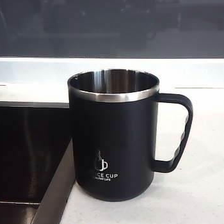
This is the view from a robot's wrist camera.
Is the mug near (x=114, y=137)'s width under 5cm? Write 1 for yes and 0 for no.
0
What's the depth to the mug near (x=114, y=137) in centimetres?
24.2cm.
